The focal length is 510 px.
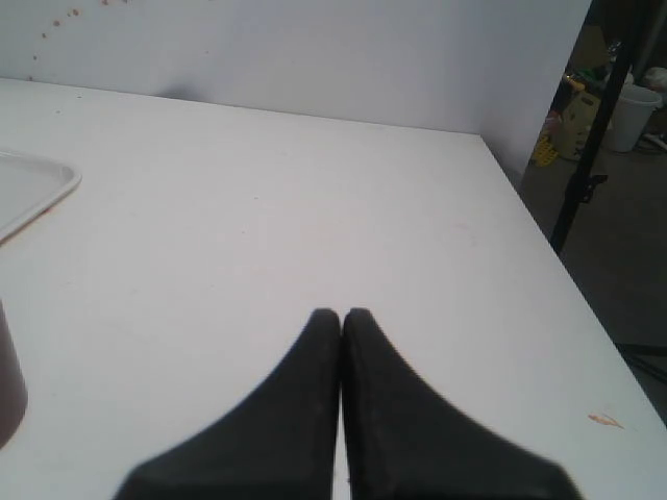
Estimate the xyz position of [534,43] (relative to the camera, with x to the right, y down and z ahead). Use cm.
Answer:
(26.3, -24.4, 67.9)

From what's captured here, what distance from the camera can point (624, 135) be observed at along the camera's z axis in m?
2.944

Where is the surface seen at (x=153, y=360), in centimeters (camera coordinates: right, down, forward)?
(-11.6, 8.5, 33.4)

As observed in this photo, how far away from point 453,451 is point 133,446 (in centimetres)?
27.1

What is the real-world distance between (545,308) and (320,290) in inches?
7.41

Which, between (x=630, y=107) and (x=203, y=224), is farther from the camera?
(x=630, y=107)

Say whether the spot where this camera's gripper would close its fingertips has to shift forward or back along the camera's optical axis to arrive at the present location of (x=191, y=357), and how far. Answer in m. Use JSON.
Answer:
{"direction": "forward", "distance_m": 0.219}

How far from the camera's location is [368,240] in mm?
485

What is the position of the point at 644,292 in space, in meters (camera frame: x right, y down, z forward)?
(1.060, 0.213, 1.765)

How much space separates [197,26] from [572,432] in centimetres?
61.7

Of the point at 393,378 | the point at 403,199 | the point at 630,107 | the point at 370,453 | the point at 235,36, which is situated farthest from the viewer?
the point at 630,107

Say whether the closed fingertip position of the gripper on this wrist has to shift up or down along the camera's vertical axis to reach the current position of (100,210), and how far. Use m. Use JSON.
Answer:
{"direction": "up", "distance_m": 0.051}

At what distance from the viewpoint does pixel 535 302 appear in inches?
17.12

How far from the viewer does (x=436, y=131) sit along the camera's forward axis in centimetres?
75.4

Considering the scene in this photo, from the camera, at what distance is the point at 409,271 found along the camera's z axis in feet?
1.478

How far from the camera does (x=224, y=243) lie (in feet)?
1.482

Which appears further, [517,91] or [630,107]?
[630,107]

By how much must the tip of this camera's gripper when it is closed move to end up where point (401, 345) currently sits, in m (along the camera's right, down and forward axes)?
(0.048, 0.050, 0.253)

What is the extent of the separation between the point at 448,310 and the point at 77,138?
451 mm

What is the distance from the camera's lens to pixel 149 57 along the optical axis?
69.5 centimetres

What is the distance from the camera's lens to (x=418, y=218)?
53.1 cm

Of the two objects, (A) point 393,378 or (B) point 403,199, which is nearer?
(A) point 393,378

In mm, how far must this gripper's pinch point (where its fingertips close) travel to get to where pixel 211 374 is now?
232

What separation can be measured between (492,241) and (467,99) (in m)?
0.293

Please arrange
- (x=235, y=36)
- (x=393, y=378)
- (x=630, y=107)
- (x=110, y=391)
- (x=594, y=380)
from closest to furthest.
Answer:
1. (x=393, y=378)
2. (x=110, y=391)
3. (x=594, y=380)
4. (x=235, y=36)
5. (x=630, y=107)

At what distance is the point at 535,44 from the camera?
680mm

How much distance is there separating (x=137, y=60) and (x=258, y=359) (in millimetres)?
519
